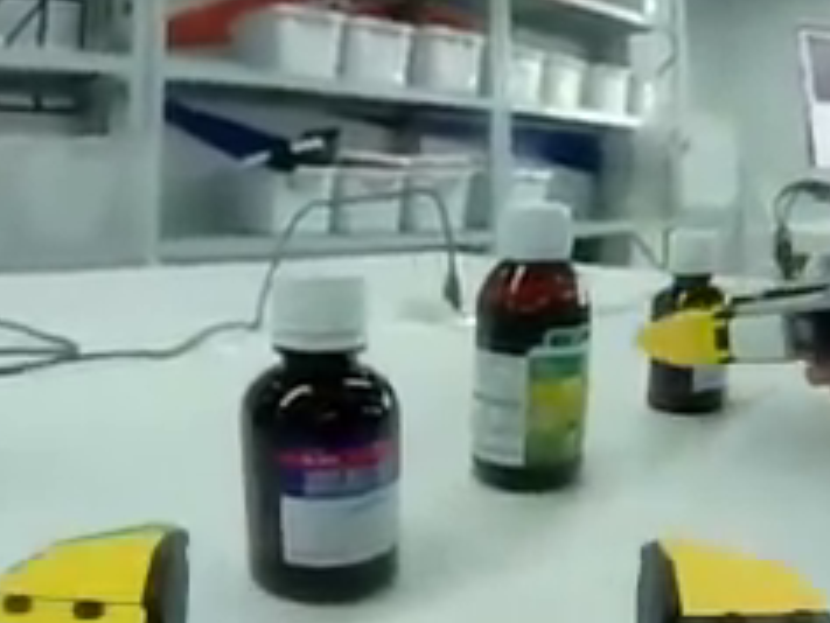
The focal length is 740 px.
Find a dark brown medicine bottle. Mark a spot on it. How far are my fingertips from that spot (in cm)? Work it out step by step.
Where the fingertips would meet: at (370, 523), depth ≈ 12.4 cm
Dark brown medicine bottle: at (320, 425), depth ≈ 20.1 cm
Ahead = object depth − fingertip depth = 20.1 − 12.4 = 7.7 cm
Right of the fingertips ≈ -1.6 cm
Down from the fingertips ≈ 0.1 cm
Straight-line distance = √(ahead² + right² + down²) = √(7.7² + (-1.6)² + 0.1²) = 7.9 cm
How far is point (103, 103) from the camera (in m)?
2.458
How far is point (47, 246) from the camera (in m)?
1.786
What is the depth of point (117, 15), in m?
2.287
